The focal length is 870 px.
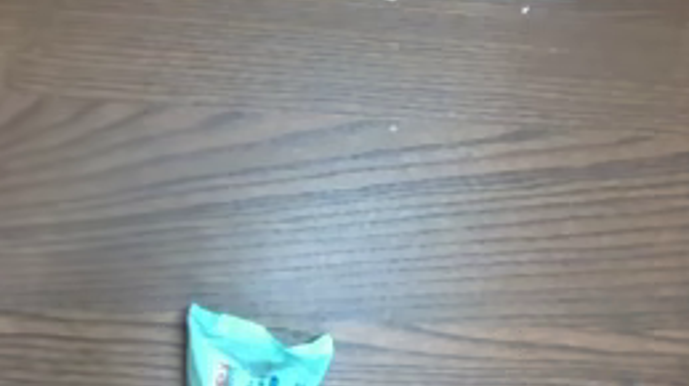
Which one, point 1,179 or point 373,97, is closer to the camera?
point 1,179

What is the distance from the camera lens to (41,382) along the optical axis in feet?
1.540

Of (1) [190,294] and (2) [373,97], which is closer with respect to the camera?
(1) [190,294]

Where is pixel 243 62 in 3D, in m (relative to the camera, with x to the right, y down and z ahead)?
(-0.062, -0.079, 0.519)

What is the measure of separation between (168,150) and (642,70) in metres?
0.309

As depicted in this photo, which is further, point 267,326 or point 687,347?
point 687,347

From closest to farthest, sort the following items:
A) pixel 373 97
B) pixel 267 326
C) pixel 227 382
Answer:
pixel 227 382, pixel 267 326, pixel 373 97

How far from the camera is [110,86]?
0.502 meters

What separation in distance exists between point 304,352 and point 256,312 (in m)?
0.036

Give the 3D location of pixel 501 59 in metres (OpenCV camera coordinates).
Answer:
(0.100, -0.085, 0.550)

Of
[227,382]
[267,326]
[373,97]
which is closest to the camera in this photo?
[227,382]

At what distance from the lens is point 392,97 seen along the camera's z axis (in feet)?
1.746

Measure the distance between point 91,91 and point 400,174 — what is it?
18.9 centimetres

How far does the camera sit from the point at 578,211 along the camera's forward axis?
1.775 ft

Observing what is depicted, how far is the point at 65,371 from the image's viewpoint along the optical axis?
47.3cm

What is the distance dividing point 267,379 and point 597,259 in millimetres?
214

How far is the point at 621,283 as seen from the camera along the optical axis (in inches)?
21.16

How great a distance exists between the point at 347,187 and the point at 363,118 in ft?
0.144

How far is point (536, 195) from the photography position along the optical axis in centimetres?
53.8

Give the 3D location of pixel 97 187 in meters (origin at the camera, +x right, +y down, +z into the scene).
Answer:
(-0.141, -0.004, 0.491)

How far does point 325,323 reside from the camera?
501mm

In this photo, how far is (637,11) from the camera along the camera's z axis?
1.880 ft

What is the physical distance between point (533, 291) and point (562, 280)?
2.0 cm
